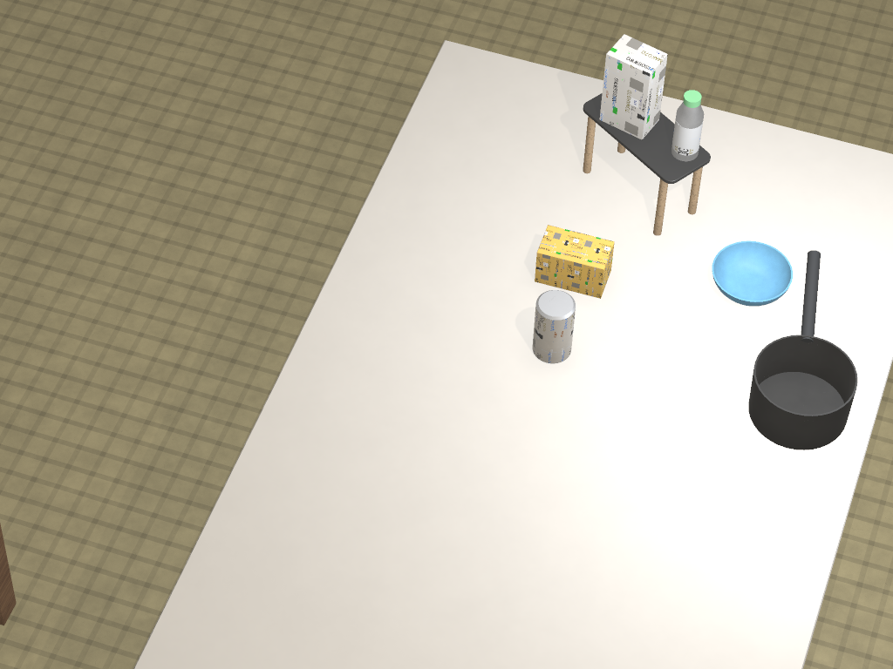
<question>depth from camera for the surface at (426, 123)
I need it in meters. A rough figure will do.</question>
<answer>Approximately 4.5 meters</answer>
<question>the depth at the box seen at (574, 261) (meters)? A rough figure will do.</question>
<answer>Approximately 4.2 meters</answer>
<question>Can you estimate how far the can seen at (554, 326) is from the surface at (653, 151) (meters)? A rough figure will do.</question>
<answer>Approximately 0.4 meters</answer>
<question>Give the depth of the bottle seen at (688, 127) relative to the camera. I need it in meters. A rough figure will do.</question>
<answer>Approximately 4.2 meters</answer>
<question>More than 3 meters between the camera and the surface at (662, 132)? (Y/N)</question>
<answer>Y</answer>
